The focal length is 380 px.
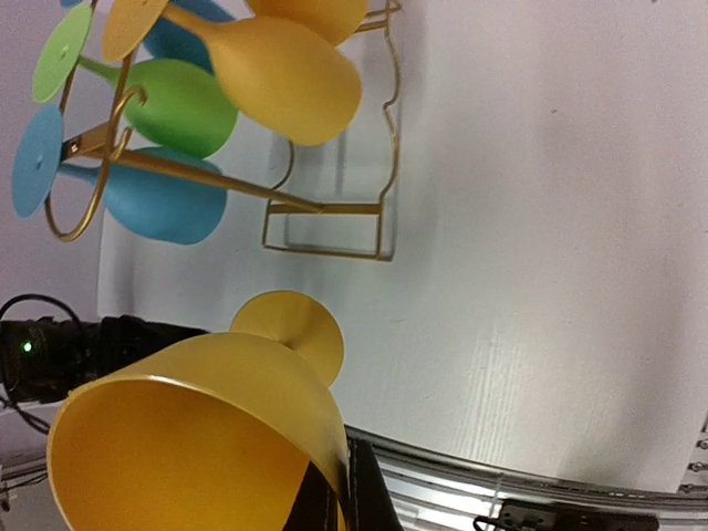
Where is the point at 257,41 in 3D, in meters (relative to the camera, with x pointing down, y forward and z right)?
(-0.134, 0.197, -0.053)

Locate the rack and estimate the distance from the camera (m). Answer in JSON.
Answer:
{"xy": [332, 207], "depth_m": 0.440}

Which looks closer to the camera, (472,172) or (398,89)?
(472,172)

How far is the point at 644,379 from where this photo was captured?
29.8 cm

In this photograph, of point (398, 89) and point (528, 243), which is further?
point (398, 89)

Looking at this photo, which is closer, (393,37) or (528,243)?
(528,243)

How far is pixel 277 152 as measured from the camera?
51.4cm

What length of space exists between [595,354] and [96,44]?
42.30 inches

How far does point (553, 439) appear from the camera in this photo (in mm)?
342

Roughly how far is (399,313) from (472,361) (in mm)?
99

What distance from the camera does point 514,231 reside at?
37.0 centimetres

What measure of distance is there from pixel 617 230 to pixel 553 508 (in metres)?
0.310

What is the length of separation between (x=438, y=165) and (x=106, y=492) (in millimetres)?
410

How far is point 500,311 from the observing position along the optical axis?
37.6 cm

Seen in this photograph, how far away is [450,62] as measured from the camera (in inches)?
15.69

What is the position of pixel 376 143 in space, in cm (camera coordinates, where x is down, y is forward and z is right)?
(-14.9, 44.4, 3.7)

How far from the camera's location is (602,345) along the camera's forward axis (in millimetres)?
323

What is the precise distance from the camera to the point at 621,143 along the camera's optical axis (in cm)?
31.2
